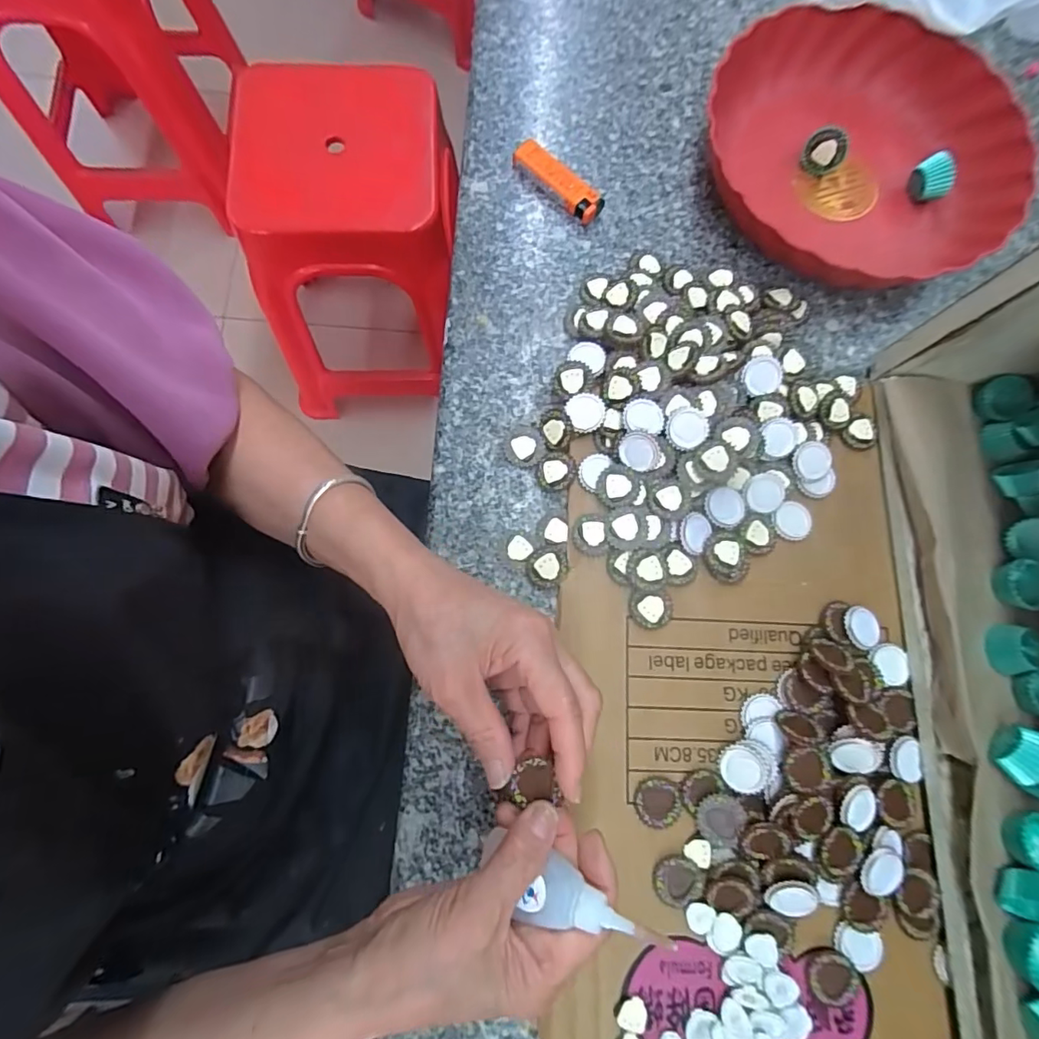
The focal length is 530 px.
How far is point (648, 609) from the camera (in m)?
0.341
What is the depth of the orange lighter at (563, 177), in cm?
41.8
